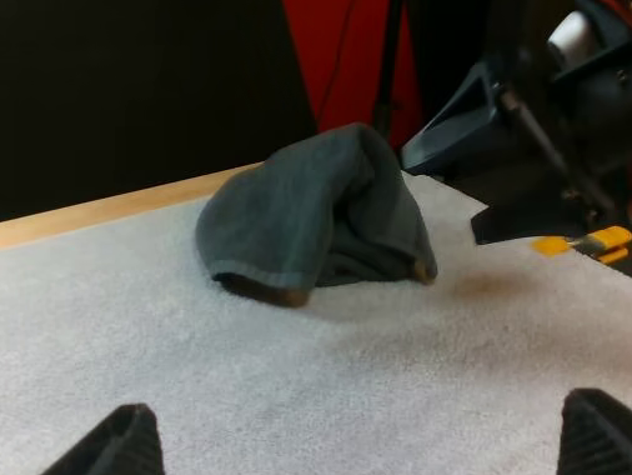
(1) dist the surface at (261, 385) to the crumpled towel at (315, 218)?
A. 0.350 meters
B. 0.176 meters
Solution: B.
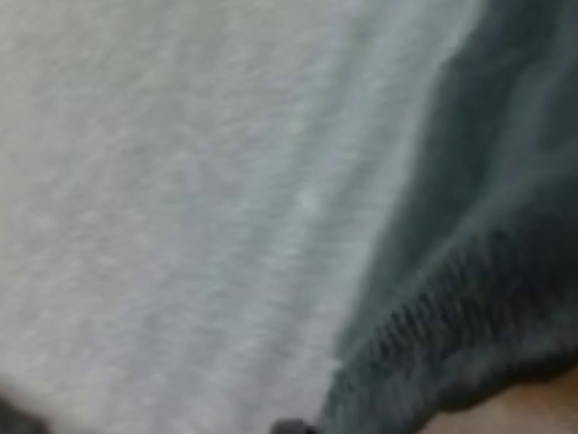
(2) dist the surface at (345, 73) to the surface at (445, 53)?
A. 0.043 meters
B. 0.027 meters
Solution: A.
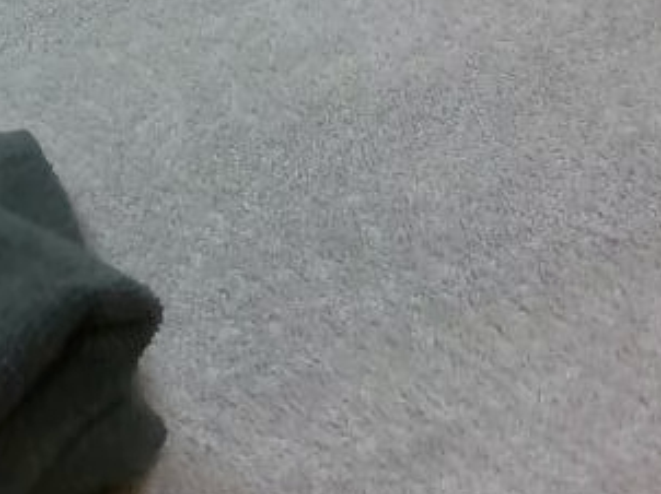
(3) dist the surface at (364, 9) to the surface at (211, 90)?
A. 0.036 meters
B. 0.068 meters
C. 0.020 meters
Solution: B.
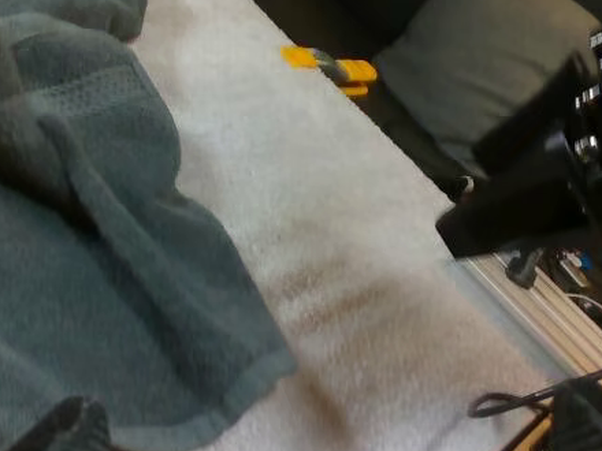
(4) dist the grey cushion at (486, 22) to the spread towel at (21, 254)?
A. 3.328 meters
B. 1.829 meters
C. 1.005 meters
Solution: C.
